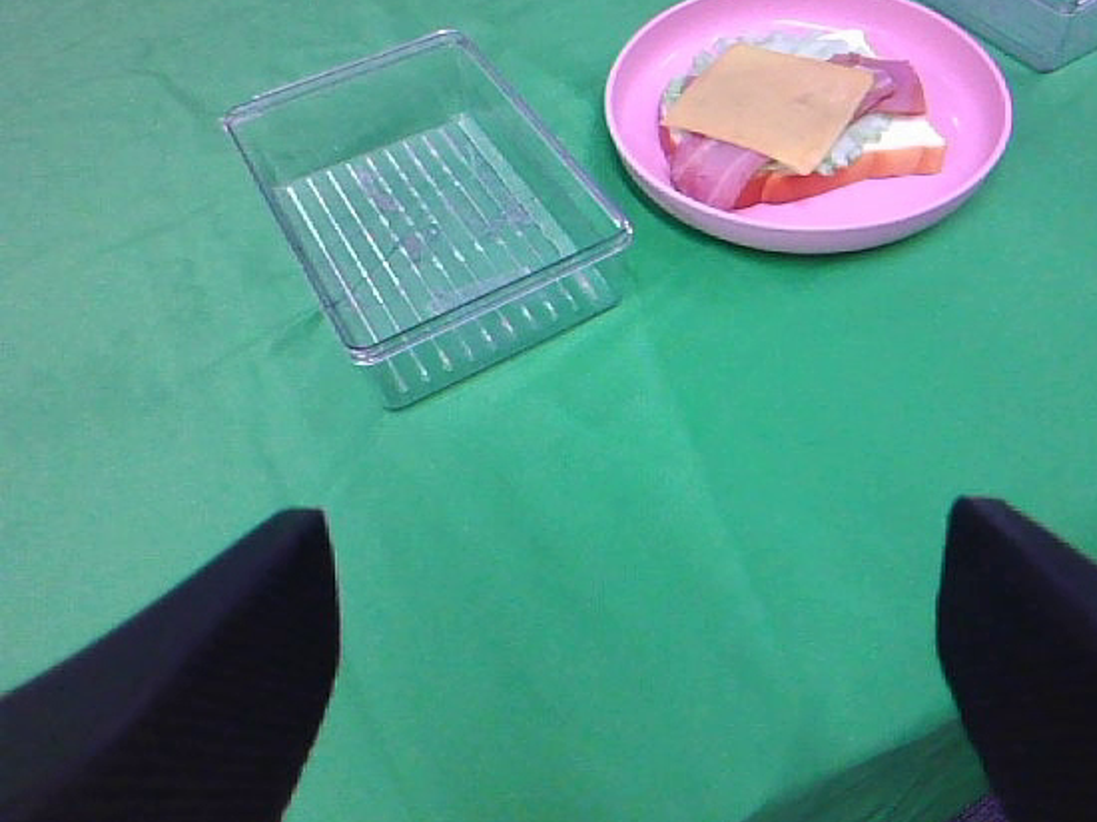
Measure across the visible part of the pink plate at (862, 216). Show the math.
Actual span ≈ 20.7 cm
Opposite edges: (607, 115), (1010, 115)
Apparent span = 1010 - 607 = 403 px
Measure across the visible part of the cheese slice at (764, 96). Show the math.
Actual span ≈ 8.5 cm
Opposite edges: (700, 74), (845, 125)
Apparent span = √((845 - 700)² + (125 - 74)²) = 154 px
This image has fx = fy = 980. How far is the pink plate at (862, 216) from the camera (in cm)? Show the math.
Depth = focal length · actual span / apparent span = 980 · 20.7 / 403 = 50.3 cm
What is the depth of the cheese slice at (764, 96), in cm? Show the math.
Depth = focal length · actual span / apparent span = 980 · 8.5 / 154 = 54.1 cm
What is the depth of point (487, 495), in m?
0.406
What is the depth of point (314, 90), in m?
0.512
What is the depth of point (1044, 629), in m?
0.095
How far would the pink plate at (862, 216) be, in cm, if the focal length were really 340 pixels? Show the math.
Depth = focal length · actual span / apparent span = 340 · 20.7 / 403 = 17.5 cm
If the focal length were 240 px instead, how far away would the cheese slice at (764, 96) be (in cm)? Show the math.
Depth = focal length · actual span / apparent span = 240 · 8.5 / 154 = 13.2 cm
